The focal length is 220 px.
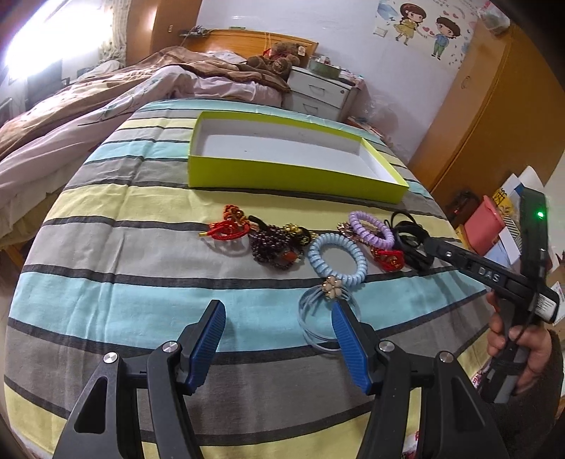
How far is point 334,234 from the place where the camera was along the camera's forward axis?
0.19m

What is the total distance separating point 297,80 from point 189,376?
58.09 inches

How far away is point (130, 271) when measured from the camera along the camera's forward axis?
0.13 m

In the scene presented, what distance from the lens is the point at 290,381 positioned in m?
0.11

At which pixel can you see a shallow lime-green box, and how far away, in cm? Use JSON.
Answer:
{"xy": [283, 173], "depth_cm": 20.2}

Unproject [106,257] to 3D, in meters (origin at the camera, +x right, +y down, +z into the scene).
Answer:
(-0.130, 0.007, 0.124)

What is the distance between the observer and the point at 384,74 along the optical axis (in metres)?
1.10

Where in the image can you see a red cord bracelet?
(226, 231)

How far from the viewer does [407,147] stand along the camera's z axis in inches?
55.28

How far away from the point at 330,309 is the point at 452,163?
102.9 cm

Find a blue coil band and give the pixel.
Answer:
(337, 258)

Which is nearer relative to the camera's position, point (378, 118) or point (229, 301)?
point (229, 301)

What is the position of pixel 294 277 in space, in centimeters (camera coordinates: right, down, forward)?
(1.1, 2.3, 16.3)

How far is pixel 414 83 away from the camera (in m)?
1.04

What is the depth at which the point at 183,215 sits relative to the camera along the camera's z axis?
16.9 cm

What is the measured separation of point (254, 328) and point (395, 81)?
1.84 meters

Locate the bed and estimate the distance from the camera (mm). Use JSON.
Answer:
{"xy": [106, 247], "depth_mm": 129}

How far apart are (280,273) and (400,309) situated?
113 mm

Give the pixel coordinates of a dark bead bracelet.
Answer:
(272, 247)

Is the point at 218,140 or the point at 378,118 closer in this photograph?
the point at 218,140

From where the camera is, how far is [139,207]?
0.16 meters

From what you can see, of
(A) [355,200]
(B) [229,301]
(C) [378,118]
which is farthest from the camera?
(C) [378,118]
